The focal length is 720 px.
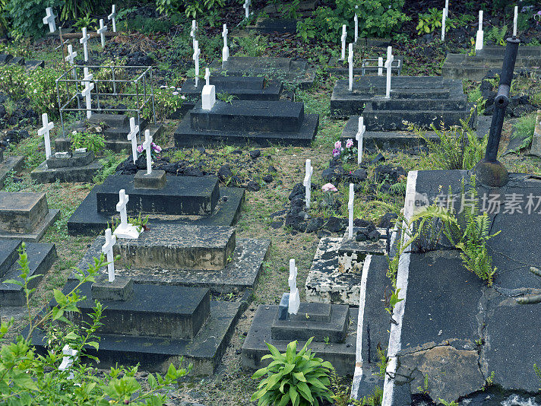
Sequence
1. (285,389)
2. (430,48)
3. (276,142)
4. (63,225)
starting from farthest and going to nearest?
(430,48) > (276,142) > (63,225) > (285,389)

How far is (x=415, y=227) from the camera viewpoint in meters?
5.67

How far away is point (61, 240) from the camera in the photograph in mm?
10667

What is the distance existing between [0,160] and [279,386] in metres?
8.46

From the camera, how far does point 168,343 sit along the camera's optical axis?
26.2 ft

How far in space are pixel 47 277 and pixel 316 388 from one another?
15.0 feet

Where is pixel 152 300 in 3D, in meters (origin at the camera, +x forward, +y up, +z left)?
(8.10, -1.10, 1.33)

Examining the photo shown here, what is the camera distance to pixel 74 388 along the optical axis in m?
3.99

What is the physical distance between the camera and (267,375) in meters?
7.72

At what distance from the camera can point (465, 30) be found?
59.2 ft

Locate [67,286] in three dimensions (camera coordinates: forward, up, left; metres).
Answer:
(8.60, -1.00, 2.43)

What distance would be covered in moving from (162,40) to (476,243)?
15.2 m

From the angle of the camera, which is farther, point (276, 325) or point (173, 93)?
point (173, 93)

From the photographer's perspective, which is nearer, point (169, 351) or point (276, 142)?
point (169, 351)

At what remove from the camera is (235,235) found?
10.5 meters

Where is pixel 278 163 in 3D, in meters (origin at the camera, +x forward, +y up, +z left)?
(12.77, 0.71, -0.14)

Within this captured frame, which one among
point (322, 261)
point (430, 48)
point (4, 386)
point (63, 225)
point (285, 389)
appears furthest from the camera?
point (430, 48)

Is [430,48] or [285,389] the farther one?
[430,48]

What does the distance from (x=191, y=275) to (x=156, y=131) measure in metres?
5.14

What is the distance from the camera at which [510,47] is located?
4.91m

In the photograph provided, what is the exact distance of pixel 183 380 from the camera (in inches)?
306

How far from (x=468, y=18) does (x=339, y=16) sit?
332 centimetres

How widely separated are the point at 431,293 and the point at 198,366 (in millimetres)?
3759
